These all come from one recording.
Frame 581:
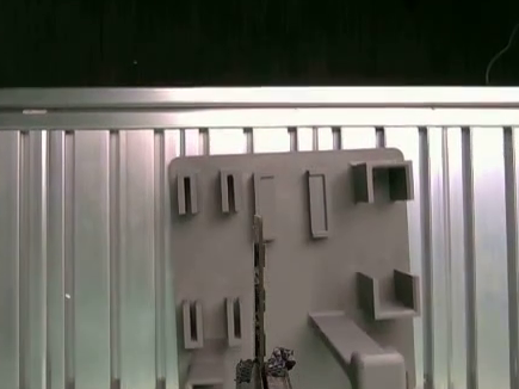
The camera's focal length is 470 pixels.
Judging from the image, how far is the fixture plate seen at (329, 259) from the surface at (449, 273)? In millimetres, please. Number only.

112

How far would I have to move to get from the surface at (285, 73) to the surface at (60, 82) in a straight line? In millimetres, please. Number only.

572

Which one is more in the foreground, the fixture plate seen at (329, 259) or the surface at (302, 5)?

fixture plate seen at (329, 259)

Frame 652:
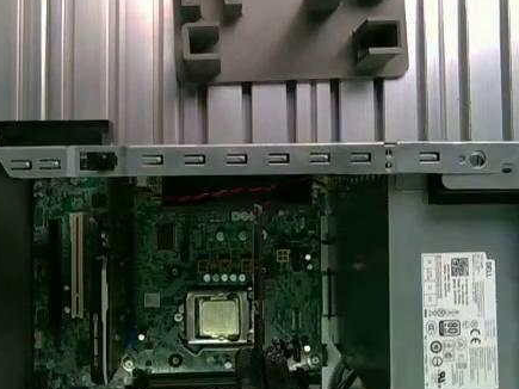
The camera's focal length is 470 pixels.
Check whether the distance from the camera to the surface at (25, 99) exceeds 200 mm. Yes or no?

Yes.

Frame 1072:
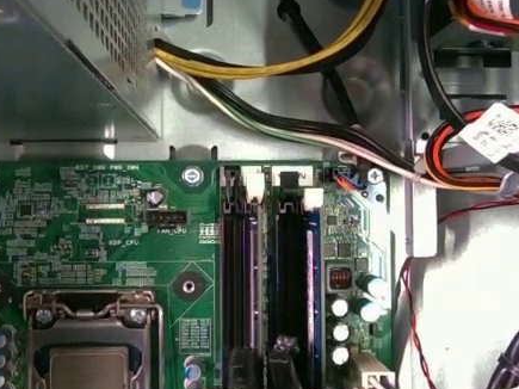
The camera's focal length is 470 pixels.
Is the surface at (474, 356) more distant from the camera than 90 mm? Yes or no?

Yes.

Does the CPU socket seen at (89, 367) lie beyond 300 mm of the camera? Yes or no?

No.

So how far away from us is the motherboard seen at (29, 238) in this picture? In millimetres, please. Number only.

180

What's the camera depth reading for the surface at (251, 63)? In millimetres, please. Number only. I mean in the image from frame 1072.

199

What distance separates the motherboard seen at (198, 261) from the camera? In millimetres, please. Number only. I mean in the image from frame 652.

395

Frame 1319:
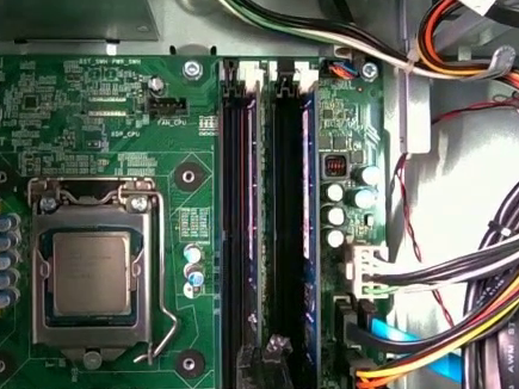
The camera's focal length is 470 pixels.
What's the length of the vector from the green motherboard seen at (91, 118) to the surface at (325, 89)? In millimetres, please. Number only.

96

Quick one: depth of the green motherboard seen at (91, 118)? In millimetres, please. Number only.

186

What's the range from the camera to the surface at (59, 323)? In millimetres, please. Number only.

180

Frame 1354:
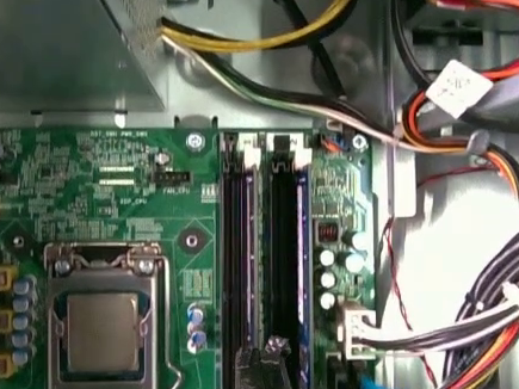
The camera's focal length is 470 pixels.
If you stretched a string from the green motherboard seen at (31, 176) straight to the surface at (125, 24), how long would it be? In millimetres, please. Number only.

112

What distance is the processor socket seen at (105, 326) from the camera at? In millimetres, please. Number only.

197

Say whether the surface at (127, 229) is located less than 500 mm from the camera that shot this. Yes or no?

Yes.

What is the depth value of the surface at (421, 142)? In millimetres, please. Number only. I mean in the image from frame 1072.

200

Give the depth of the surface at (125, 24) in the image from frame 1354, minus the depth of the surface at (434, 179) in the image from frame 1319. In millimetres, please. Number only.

-99

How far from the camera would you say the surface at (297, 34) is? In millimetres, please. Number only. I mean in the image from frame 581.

1213

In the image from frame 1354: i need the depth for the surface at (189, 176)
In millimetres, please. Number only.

204

